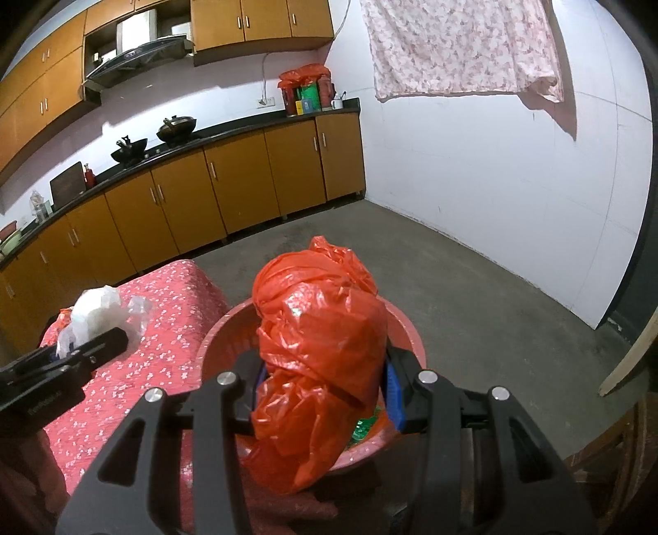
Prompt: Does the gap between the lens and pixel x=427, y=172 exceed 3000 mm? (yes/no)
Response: No.

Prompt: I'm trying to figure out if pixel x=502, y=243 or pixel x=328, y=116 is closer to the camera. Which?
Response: Pixel x=502, y=243.

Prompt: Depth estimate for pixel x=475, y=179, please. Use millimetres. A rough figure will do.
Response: Around 1062 mm.

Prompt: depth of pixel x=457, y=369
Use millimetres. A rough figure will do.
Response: Around 712 mm.

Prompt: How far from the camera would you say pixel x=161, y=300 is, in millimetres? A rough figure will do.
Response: Around 399 mm.

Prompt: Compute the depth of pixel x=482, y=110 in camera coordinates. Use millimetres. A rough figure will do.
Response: Around 836 mm.

